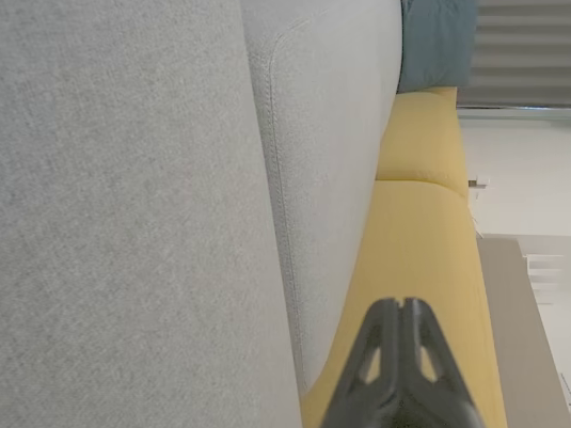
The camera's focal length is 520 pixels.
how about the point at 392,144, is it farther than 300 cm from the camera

No

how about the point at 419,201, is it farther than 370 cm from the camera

No

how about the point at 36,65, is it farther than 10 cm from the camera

Yes

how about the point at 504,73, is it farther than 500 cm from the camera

No

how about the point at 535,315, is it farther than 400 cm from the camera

No

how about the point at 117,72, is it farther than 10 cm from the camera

Yes

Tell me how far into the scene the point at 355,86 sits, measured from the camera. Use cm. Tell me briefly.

103 cm from the camera.

